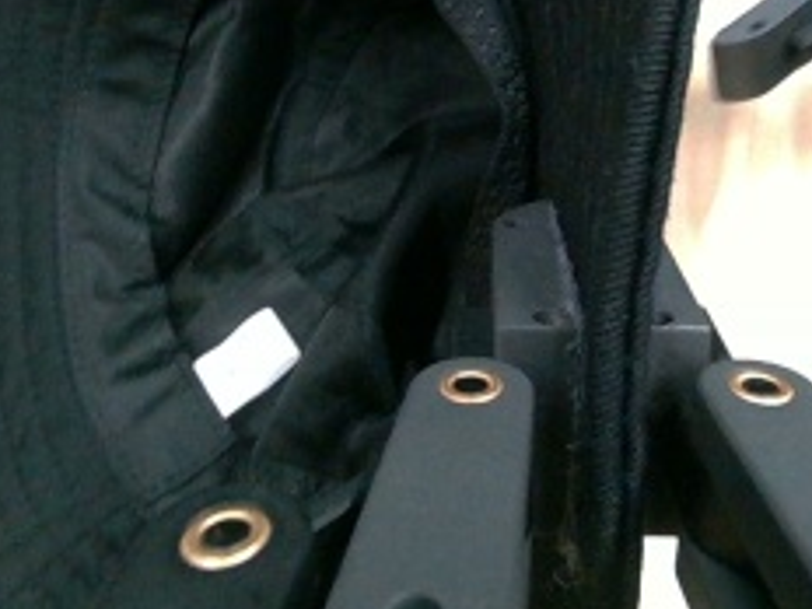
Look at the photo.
Is the small white label less broad than 1.7 cm?
A) Yes
B) No
Answer: B
With the black hat as the fixed target, is the small white label moved down or up in the image?
A) up
B) down
Answer: A
Which way must the small white label move to be centred horizontally in the photo, right or left?
A) left
B) right
Answer: B
right or left: to end up in the horizontal centre of the frame, which way does the black hat move?
A) right
B) left
Answer: A
